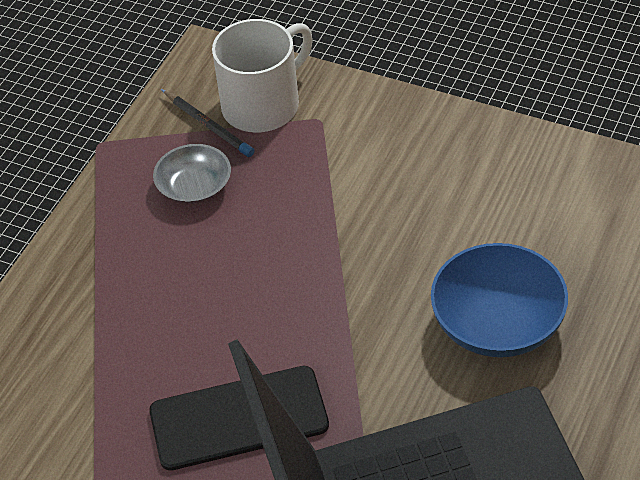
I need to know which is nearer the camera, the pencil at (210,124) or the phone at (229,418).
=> phone
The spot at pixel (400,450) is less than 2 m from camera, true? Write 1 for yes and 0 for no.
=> 1
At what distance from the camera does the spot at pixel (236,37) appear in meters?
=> 1.59
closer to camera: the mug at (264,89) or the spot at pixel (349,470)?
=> spot at pixel (349,470)
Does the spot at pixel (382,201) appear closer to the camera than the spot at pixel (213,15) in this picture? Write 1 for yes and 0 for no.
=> 1
